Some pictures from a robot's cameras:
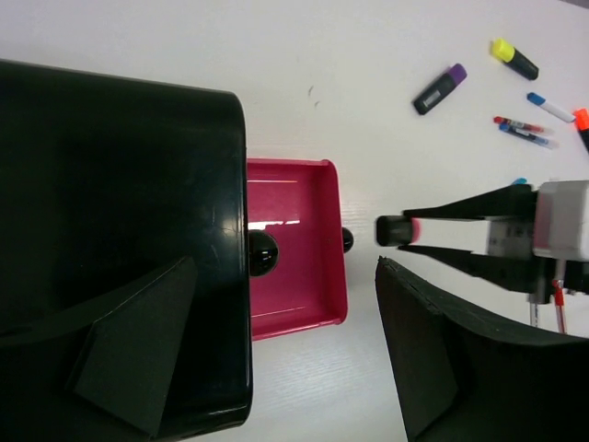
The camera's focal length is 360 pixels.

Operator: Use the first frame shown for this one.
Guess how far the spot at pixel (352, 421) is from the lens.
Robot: 418 millimeters
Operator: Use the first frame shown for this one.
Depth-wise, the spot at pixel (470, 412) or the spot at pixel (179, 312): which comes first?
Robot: the spot at pixel (470, 412)
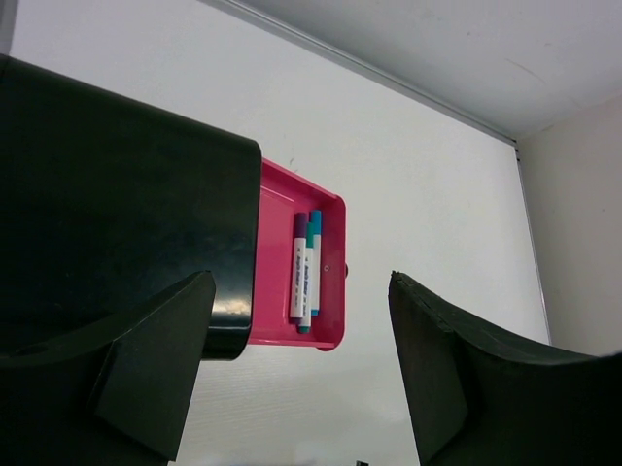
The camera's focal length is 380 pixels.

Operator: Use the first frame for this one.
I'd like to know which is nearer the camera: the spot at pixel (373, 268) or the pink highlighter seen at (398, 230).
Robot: the pink highlighter seen at (398, 230)
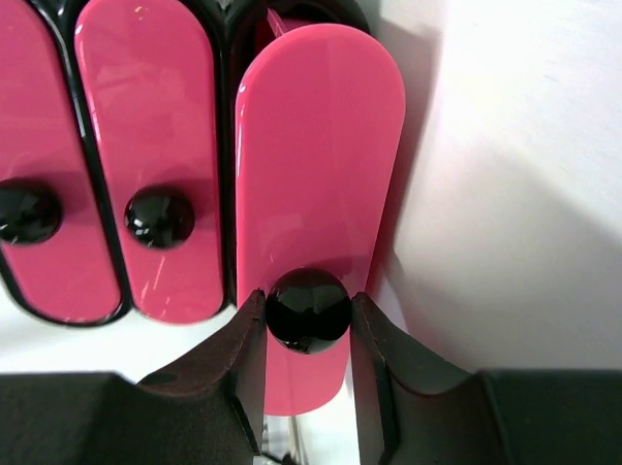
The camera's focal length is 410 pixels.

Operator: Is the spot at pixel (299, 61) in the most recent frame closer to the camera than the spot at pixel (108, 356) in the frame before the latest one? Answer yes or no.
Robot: no
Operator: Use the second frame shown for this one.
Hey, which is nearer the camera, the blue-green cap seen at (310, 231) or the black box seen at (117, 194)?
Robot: the black box
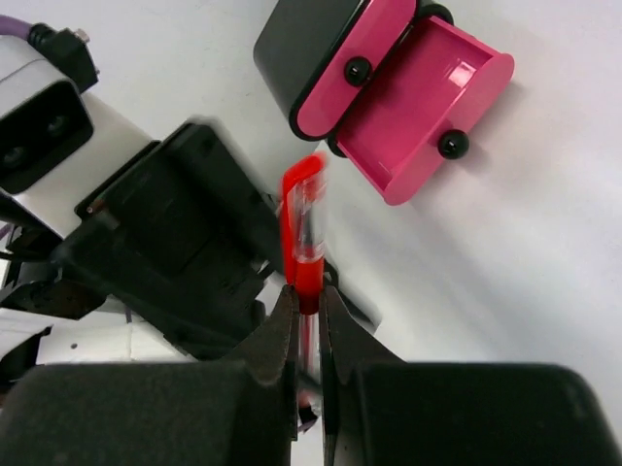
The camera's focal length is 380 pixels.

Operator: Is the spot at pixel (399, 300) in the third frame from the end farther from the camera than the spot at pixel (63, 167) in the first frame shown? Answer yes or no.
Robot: no
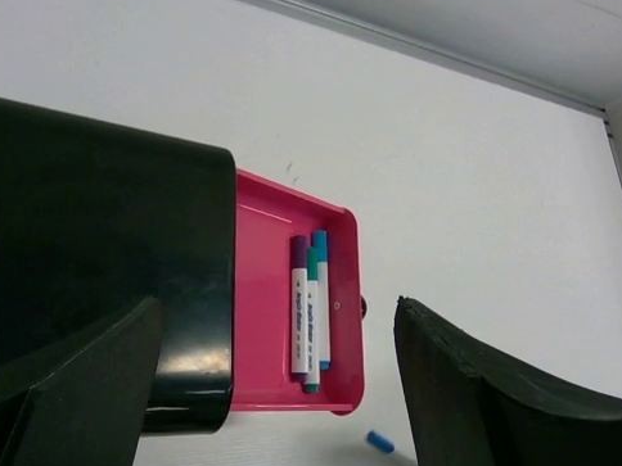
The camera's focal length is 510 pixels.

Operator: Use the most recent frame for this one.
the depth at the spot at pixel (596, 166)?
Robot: 974 millimeters
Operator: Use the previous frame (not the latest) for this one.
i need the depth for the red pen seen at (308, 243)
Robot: 120 millimeters
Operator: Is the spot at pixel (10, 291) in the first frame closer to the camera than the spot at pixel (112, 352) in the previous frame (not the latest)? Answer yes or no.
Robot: yes
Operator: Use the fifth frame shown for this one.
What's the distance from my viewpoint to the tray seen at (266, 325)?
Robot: 394 millimeters
